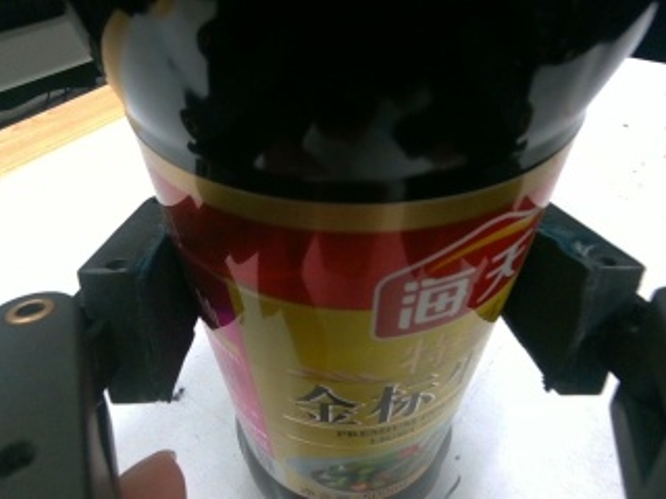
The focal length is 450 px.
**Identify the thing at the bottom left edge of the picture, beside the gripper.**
a fingertip

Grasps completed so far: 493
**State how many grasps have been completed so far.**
493 grasps

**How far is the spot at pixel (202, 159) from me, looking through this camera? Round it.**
approximately 6 cm

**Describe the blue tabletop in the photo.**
The tabletop is white, not blue.

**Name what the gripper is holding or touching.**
a dark sauce bottle

